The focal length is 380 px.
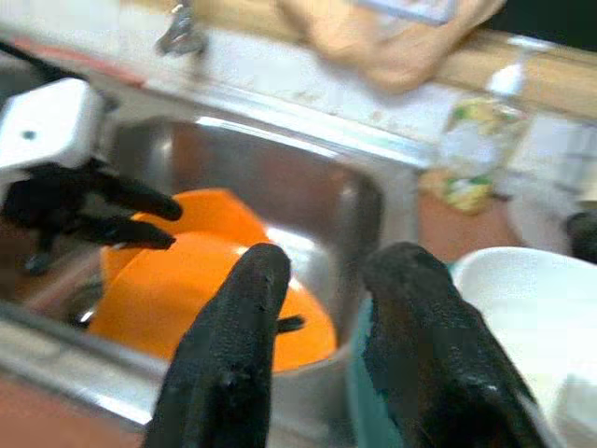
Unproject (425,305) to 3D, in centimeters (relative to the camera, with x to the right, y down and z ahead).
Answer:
(2.5, 1.6, 7.1)

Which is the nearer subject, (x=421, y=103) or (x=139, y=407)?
(x=139, y=407)

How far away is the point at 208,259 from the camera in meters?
0.43

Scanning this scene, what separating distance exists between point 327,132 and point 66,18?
0.49m

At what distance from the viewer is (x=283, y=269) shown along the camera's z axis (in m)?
0.10

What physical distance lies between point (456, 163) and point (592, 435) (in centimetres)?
29.5

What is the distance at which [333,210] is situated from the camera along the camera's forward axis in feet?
1.64

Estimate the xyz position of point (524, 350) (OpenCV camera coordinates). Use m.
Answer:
(0.131, 0.073, 0.212)

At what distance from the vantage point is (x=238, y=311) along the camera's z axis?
69mm

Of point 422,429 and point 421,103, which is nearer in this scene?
point 422,429

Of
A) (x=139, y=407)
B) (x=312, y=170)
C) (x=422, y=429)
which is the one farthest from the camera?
(x=312, y=170)

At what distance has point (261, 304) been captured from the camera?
0.07 metres

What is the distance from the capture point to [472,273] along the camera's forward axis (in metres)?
0.20

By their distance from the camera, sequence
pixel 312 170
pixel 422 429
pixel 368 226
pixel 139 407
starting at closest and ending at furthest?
pixel 422 429 < pixel 139 407 < pixel 368 226 < pixel 312 170

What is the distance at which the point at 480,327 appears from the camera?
0.219 ft

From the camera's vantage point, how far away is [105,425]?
163 mm

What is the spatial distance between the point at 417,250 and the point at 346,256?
0.39 m

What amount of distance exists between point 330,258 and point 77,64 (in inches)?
20.52

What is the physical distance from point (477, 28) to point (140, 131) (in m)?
0.48

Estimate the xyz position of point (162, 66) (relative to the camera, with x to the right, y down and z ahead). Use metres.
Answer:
(-0.219, -0.255, 0.614)

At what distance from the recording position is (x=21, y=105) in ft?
0.62

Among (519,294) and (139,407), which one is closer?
(139,407)

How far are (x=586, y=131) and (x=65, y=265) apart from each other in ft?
2.15
